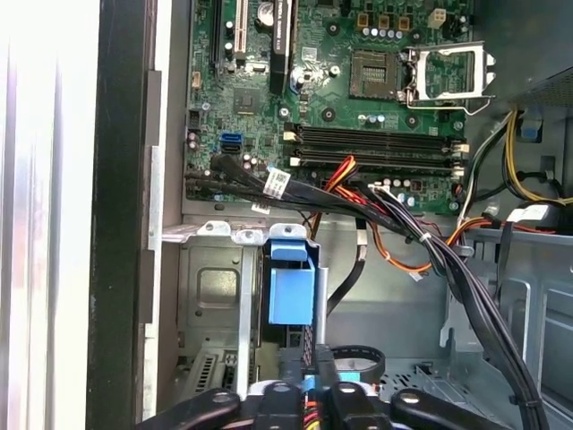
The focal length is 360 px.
What distance is pixel 565,227 from the camera at?
Answer: Depth: 0.308 metres.
How far apart are pixel 565,227 and pixel 320,75 in real space, point to point?
Answer: Around 0.252 metres, point to point.
Distance of pixel 333,230 from the lens?
Answer: The camera is 0.327 metres from pixel 333,230.
Distance of pixel 333,230 relative to pixel 380,285?
Answer: That's roughly 0.069 metres.
What's the range from the camera to pixel 380,285?
Answer: Estimated at 0.334 metres.
Between pixel 124,90 and pixel 164,328, which is nearer the lens?
Answer: Pixel 124,90.
Estimate the distance between the camera and pixel 172,154.
Answer: I'd estimate 0.254 metres.
What depth does the camera see pixel 320,75 at?
Answer: Approximately 0.306 metres.
